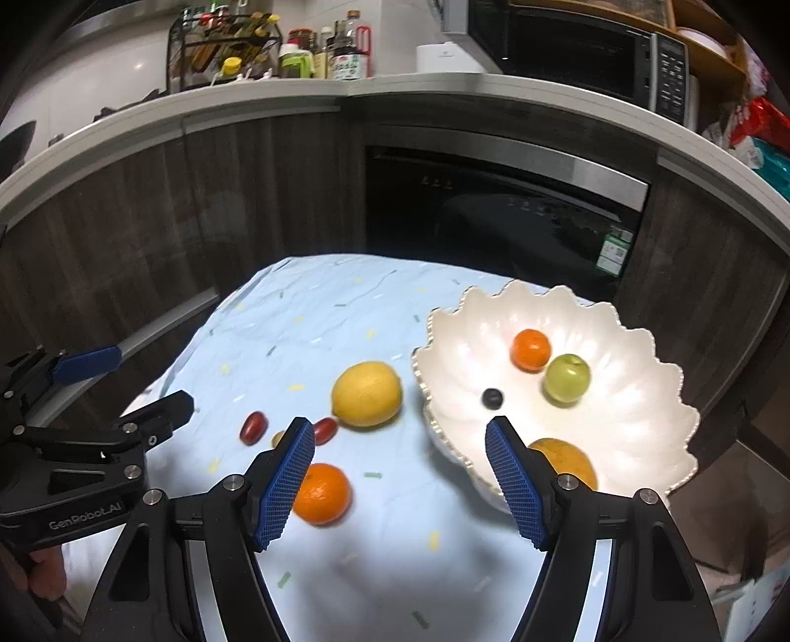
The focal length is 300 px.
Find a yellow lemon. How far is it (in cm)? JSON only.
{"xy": [369, 393], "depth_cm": 23.6}
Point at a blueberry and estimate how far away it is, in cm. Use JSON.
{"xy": [492, 397], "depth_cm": 26.7}
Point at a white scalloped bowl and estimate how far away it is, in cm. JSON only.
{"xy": [632, 424], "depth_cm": 23.6}
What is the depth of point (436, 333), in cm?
27.5
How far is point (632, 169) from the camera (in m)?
0.306
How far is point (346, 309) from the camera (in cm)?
38.7
